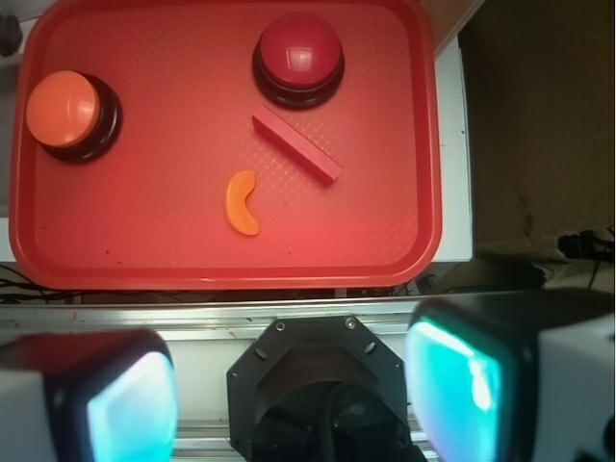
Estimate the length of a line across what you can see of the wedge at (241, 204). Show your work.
Real span ≈ 5.7 cm
Edge pixels: (239, 173), (243, 234)
Span in the image = sqrt((243 - 239)^2 + (234 - 173)^2) = 61 px
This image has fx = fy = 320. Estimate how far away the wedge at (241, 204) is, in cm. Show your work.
Distance = focal length * real span / span in the image = 320 * 5.7 / 61 = 29.9 cm
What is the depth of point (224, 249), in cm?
30.0
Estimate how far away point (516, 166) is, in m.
0.318
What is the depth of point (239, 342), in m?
0.293
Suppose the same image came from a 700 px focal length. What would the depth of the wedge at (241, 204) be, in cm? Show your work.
Distance = focal length * real span / span in the image = 700 * 5.7 / 61 = 65.4 cm
